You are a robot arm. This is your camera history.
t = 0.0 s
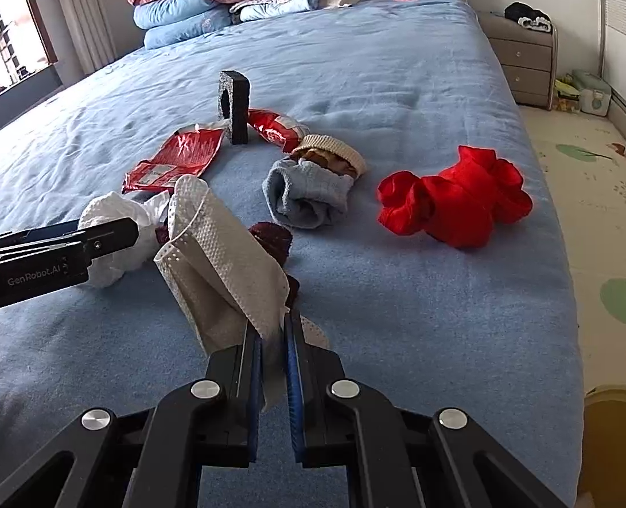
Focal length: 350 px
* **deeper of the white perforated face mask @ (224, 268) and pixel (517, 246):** Pixel (517, 246).
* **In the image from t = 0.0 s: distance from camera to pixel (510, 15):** 1276 millimetres.
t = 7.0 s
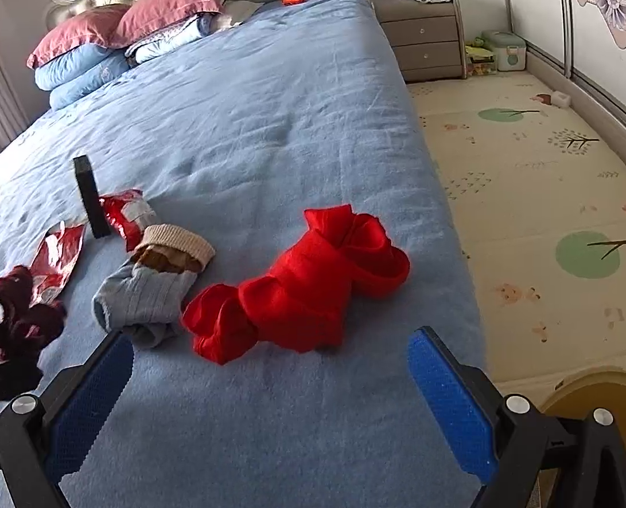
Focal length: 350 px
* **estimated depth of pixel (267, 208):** 262 millimetres.
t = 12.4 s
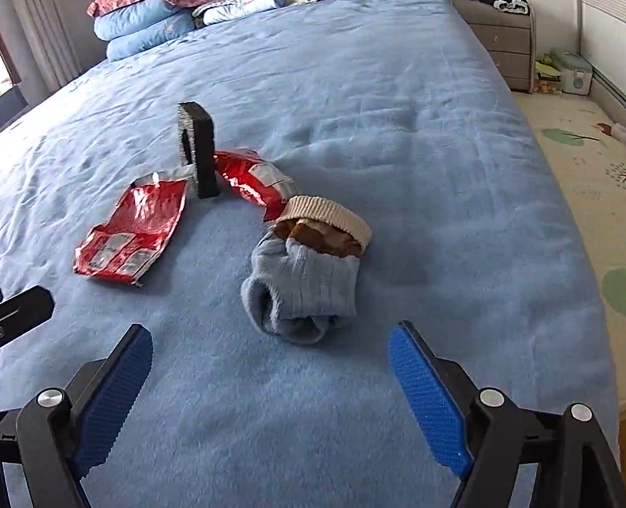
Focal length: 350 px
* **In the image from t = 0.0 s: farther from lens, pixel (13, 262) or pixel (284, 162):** Pixel (284, 162).
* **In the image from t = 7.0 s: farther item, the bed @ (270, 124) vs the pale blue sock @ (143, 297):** The bed.
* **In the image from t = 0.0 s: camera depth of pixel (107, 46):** 1855 millimetres.
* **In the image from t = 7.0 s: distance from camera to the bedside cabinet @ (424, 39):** 1409 millimetres.
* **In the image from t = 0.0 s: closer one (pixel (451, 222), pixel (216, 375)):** Pixel (216, 375).
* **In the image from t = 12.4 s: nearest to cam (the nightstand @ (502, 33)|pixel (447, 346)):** Pixel (447, 346).
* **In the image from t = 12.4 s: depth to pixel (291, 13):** 1049 millimetres.
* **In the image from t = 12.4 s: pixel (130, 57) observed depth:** 1469 millimetres.
